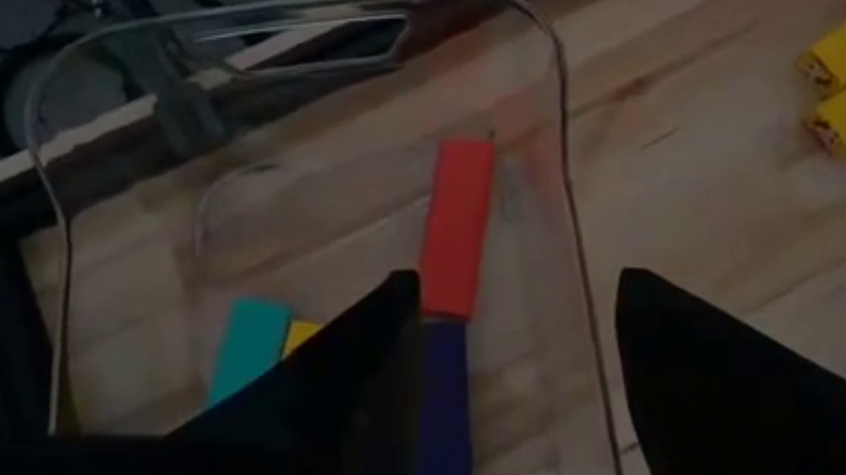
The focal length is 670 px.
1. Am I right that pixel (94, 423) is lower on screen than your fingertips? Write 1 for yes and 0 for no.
1
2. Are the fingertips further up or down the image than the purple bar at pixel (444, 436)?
up
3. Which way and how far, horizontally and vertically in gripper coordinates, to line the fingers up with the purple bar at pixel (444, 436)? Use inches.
left 0.8 inches and down 4.8 inches
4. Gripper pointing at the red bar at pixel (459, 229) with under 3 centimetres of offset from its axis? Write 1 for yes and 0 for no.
0
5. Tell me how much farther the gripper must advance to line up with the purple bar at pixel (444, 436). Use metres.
0.114 metres
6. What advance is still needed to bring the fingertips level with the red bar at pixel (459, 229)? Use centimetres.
16.4 centimetres
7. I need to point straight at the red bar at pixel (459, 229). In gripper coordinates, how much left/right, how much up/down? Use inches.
left 0.6 inches and down 2.2 inches
